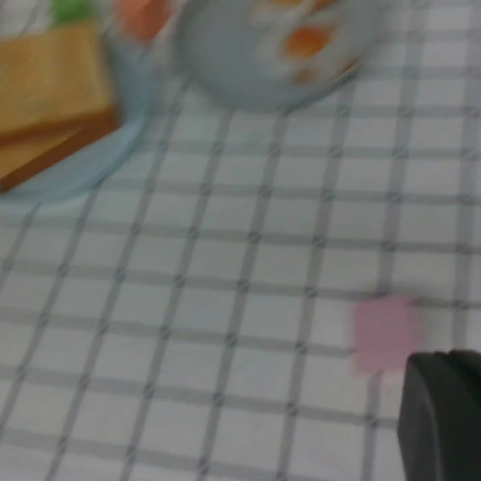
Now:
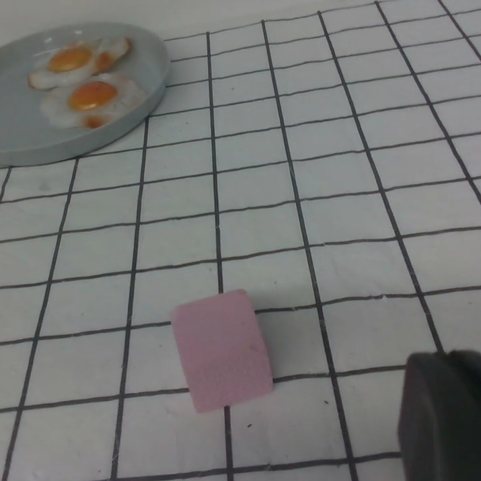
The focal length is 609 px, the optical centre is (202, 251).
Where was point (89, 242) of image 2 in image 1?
[291, 198]
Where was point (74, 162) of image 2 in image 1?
[285, 114]
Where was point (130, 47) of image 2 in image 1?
out of view
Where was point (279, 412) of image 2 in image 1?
hidden
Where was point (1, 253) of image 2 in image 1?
[221, 194]
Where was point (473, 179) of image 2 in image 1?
out of view
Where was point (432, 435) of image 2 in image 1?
on the gripper
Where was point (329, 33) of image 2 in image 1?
out of view
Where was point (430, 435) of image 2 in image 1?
on the gripper
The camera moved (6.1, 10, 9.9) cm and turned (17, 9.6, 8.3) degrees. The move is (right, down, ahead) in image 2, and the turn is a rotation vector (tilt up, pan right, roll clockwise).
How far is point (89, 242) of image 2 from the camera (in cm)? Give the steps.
In image 1: (291, 198)
Lens distortion: small
Without the rotation = (291, 198) rotated by (-17, -9.6, -8.3) degrees = (193, 375)
Shift in y = 375 - 242 = 133 px
Pixels from centre = 375 - 251 = 124 px
Depth = (focal length × move down - pixels from centre × move ahead) / shift = (609 × 10 - 124 × 9.9) / 133 = (6090 - 1227.6) / 133 = 4862.4 / 133 = 36.6 cm
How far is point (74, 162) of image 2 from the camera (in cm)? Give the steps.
In image 1: (285, 114)
Lens distortion: small
Without the rotation = (285, 114) rotated by (-17, -9.6, -8.3) degrees = (174, 294)
Shift in y = 294 - 162 = 132 px
Pixels from centre = 294 - 251 = 43 px
Depth = (focal length × move down - pixels from centre × move ahead) / shift = (609 × 10 - 43 × 9.9) / 132 = (6090 - 425.7) / 132 = 5664.3 / 132 = 42.9 cm
